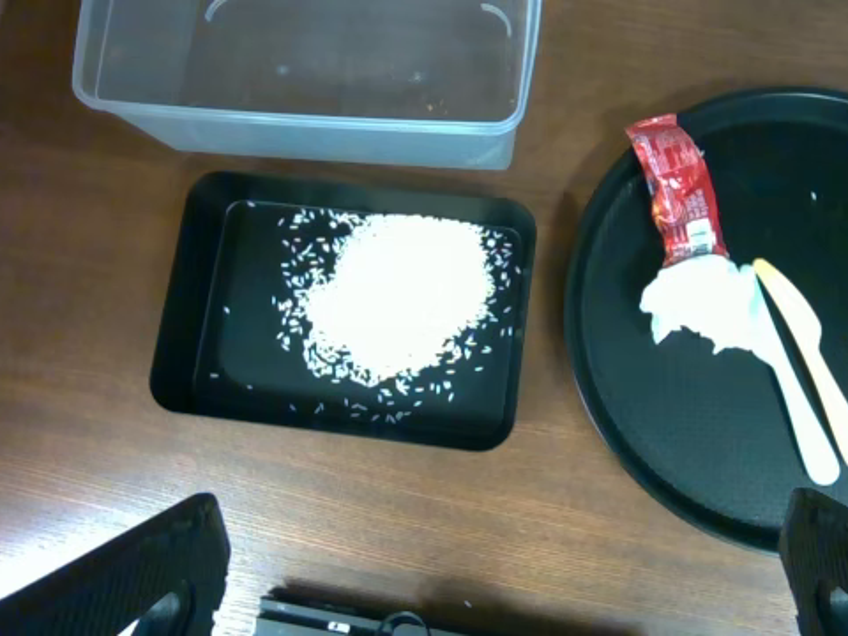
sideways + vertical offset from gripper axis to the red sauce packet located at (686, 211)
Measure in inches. The gripper should go 5.3 in right and 1.8 in down.
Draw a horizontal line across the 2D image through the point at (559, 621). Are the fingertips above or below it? The fingertips appear above the point at (559, 621) in the 2D image.
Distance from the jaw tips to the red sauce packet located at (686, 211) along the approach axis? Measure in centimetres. Around 35.8 cm to go.
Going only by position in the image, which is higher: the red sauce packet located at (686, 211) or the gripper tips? The red sauce packet located at (686, 211) is higher in the image.
